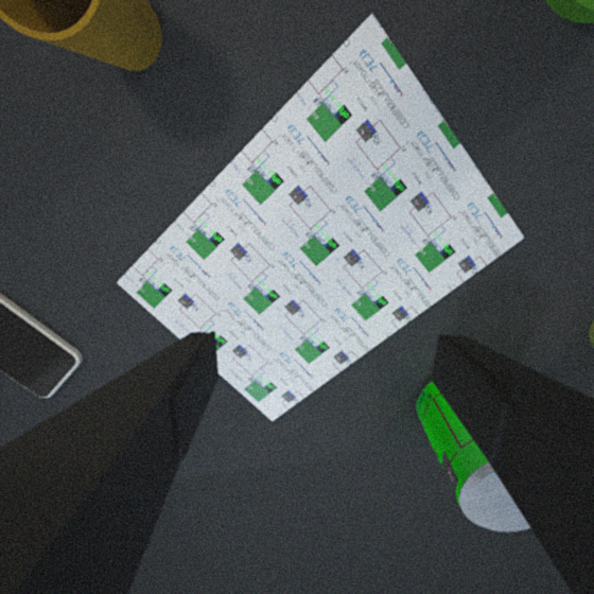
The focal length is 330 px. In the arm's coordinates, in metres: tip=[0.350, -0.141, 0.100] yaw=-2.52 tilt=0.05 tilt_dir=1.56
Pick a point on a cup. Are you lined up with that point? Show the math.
Cup: at (97, 33)
Spot straight below the gripper: (314, 245)
Gap right in the picture ≈ -0.121 m
Gap up in the picture ≈ 0.126 m
Picture right, in the arm's axes = (cos(yaw), sin(yaw)) = (cos(-2.52), sin(-2.52)) = (-0.813, -0.582)
Picture up, in the arm's axes = (-sin(yaw), cos(yaw)) = (0.582, -0.813)
Move = gap right · picture right + gap up · picture up = -0.121 · (-0.813, -0.582) + 0.126 · (0.582, -0.813) = (0.172, -0.032) m
Goal = tip + move = (0.350, -0.141) + (0.172, -0.032) = (0.522, -0.173) m
Length of the move = √(0.172² + (-0.032)²) = 0.175 m
Lined up (within 0.02 m)? 0.175 ≥ 0.02, so no
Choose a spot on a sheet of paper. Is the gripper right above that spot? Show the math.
Sheet of paper: at (326, 229)
Spot straight below the gripper: (314, 245)
Gap right in the picture ≈ 0.009 m
Gap up in the picture ≈ 0.014 m
Picture right, in the arm's axes = (cos(yaw), sin(yaw)) = (cos(-2.52), sin(-2.52)) = (-0.813, -0.582)
Picture up, in the arm's axes = (-sin(yaw), cos(yaw)) = (0.582, -0.813)
Move = gap right · picture right + gap up · picture up = 0.009 · (-0.813, -0.582) + 0.014 · (0.582, -0.813) = (0.001, -0.017) m
Goal = tip + move = (0.350, -0.141) + (0.001, -0.017) = (0.351, -0.158) m
Length of the move = √(0.001² + (-0.017)²) = 0.017 m
Lined up (within 0.02 m)? 0.017 < 0.02, so yes
